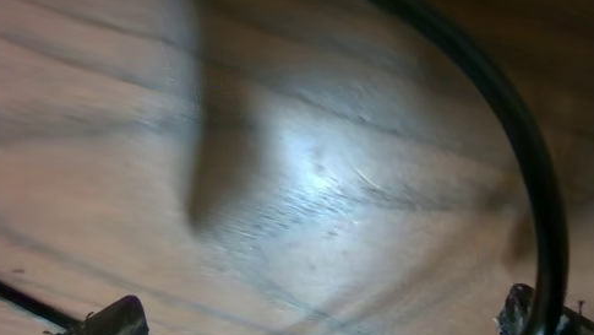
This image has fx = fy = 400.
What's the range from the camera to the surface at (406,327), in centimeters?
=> I'd estimate 12.1 cm.
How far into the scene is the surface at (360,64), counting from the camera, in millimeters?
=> The depth is 81 mm.
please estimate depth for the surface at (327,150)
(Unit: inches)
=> 3.7 in or so.
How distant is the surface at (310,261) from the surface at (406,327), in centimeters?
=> 3.9 cm or so.
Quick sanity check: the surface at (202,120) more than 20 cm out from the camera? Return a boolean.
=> false
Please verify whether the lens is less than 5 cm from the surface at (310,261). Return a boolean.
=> false
